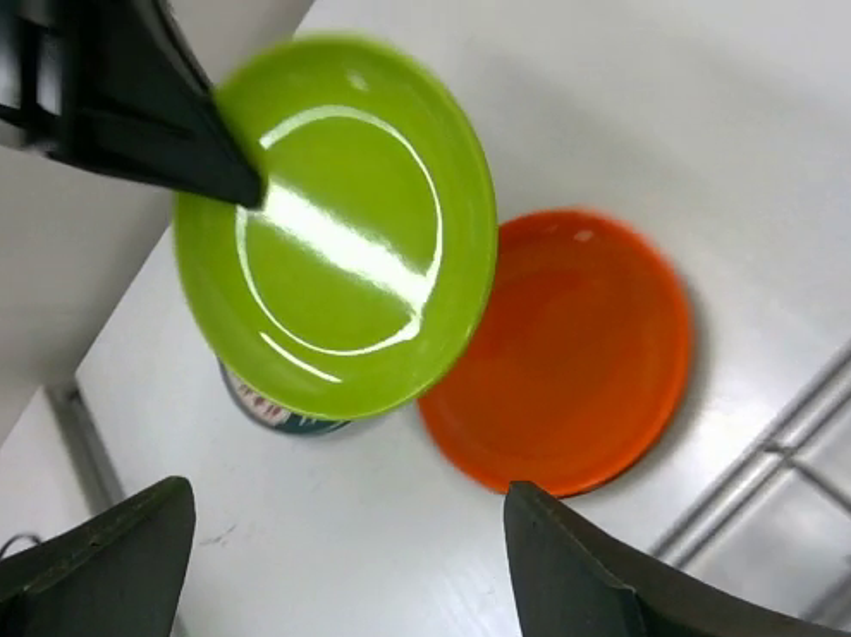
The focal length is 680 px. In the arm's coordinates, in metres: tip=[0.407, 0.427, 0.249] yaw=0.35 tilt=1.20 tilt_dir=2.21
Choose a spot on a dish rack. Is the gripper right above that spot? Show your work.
Dish rack: at (798, 531)
Spot straight below the gripper: (642, 533)
Gap right in the picture ≈ 0.065 m
Gap up in the picture ≈ 0.000 m
Picture right, in the arm's axes = (cos(yaw), sin(yaw)) = (cos(0.35), sin(0.35)) = (0.939, 0.343)
Picture up, in the arm's axes = (-sin(yaw), cos(yaw)) = (-0.343, 0.939)
Move = gap right × picture right + gap up × picture up = 0.065 × (0.939, 0.343) + 0.000 × (-0.343, 0.939) = (0.061, 0.022) m
Goal = tip + move = (0.407, 0.427) + (0.061, 0.022) = (0.468, 0.449) m
Length of the move = √(0.061² + 0.022²) = 0.065 m
Lined up (within 0.02 m)? 0.065 ≥ 0.02, so no
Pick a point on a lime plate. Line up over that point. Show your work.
Lime plate: at (336, 292)
Spot straight below the gripper: (642, 533)
Gap right in the picture ≈ -0.082 m
Gap up in the picture ≈ 0.099 m
Picture right, in the arm's axes = (cos(yaw), sin(yaw)) = (cos(0.35), sin(0.35)) = (0.939, 0.343)
Picture up, in the arm's axes = (-sin(yaw), cos(yaw)) = (-0.343, 0.939)
Move = gap right × picture right + gap up × picture up = -0.082 × (0.939, 0.343) + 0.099 × (-0.343, 0.939) = (-0.111, 0.065) m
Goal = tip + move = (0.407, 0.427) + (-0.111, 0.065) = (0.296, 0.492) m
Length of the move = √((-0.111)² + 0.065²) = 0.129 m
Already lined up (within 0.02 m)? 0.129 ≥ 0.02, so no
